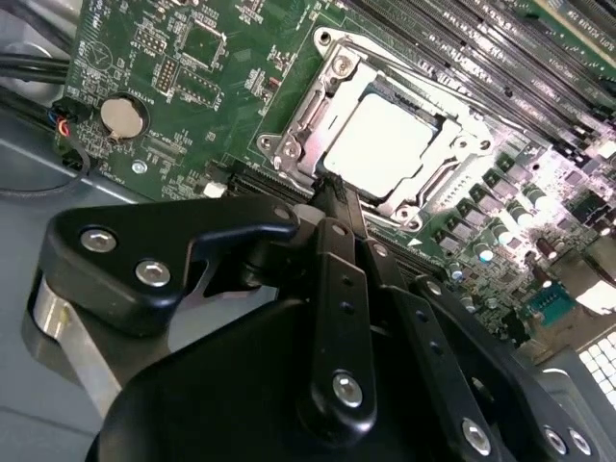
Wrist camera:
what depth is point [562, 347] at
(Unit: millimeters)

229 millimeters

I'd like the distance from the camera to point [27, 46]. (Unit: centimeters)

18.8 centimeters

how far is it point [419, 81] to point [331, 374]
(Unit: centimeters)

15.0 centimeters

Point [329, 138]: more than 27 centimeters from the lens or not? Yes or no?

no

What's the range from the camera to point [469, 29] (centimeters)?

16.1 centimeters

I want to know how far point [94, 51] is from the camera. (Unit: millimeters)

173 millimeters

